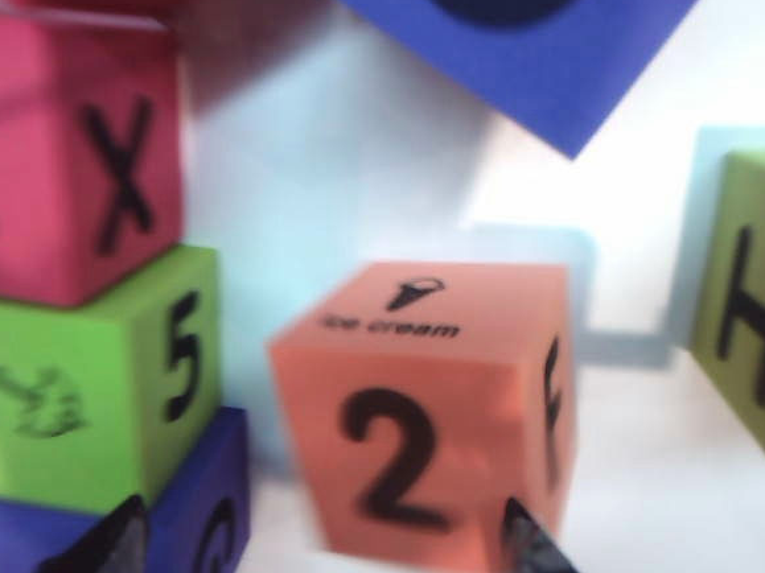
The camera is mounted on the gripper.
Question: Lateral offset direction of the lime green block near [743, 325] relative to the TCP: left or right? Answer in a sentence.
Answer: To grasp the lime green block near [743, 325], the jaws have to slide right.

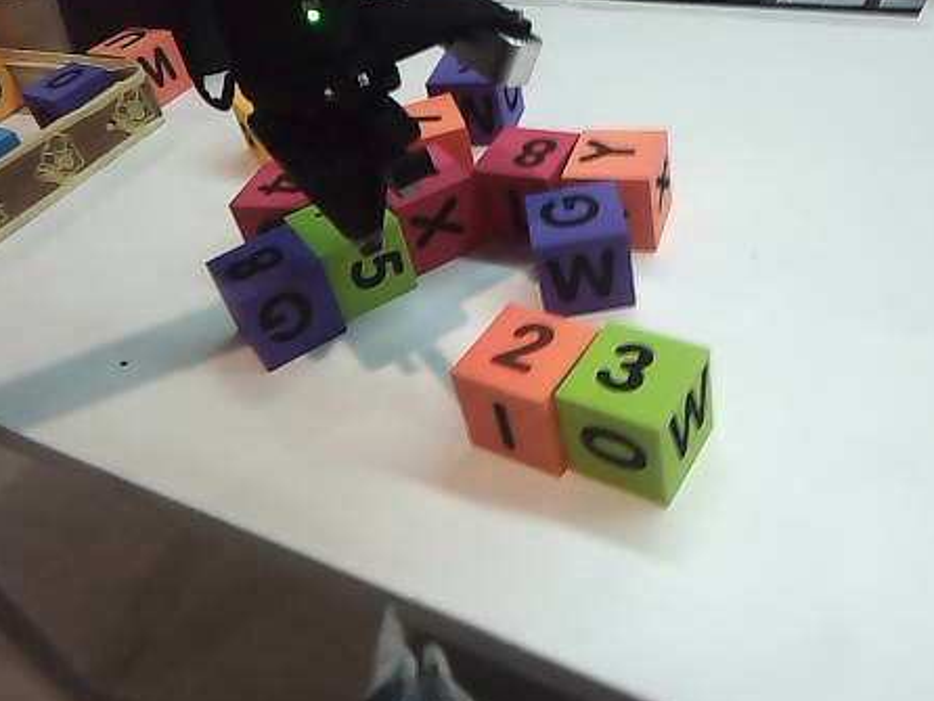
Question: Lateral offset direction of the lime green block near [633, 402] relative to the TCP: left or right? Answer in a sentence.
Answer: To grasp the lime green block near [633, 402], the jaws have to slide right.

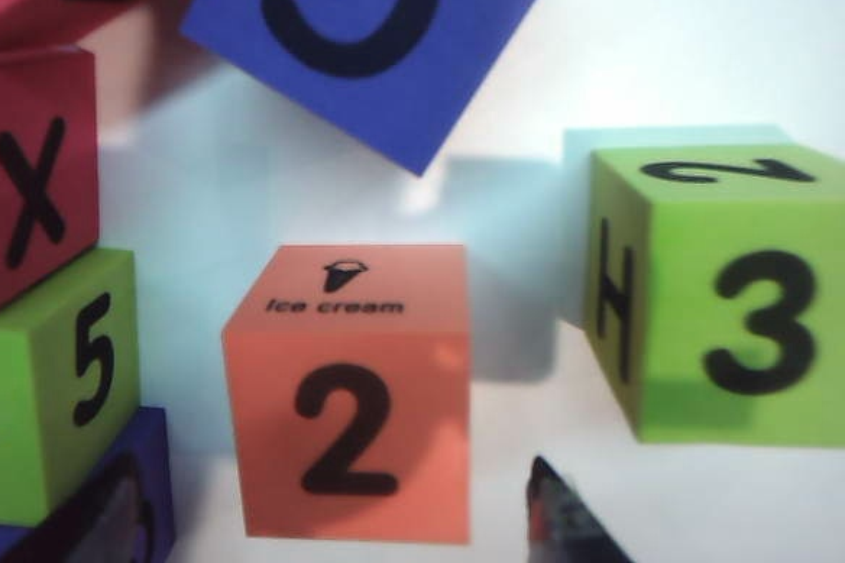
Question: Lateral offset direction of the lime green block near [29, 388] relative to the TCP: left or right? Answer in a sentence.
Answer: To grasp the lime green block near [29, 388], the jaws have to slide left.

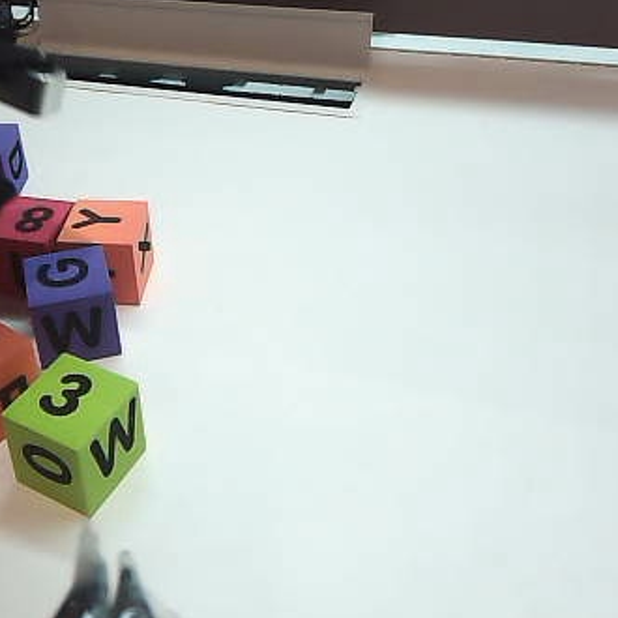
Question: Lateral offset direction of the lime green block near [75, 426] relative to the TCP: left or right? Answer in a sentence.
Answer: To grasp the lime green block near [75, 426], the jaws have to slide left.

